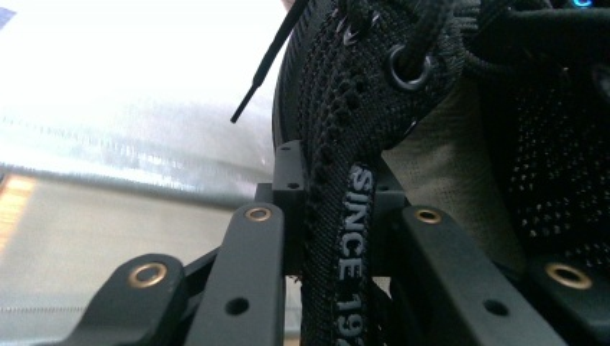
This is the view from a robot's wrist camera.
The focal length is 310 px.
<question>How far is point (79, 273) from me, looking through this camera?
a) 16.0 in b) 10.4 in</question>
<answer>b)</answer>
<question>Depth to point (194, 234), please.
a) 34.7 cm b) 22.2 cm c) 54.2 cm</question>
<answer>a)</answer>
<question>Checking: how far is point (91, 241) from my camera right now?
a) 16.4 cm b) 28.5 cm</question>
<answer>b)</answer>
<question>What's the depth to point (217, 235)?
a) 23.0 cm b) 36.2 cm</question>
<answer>b)</answer>
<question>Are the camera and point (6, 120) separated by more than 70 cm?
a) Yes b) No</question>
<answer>b)</answer>
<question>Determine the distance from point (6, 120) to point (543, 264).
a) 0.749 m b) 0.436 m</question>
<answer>b)</answer>
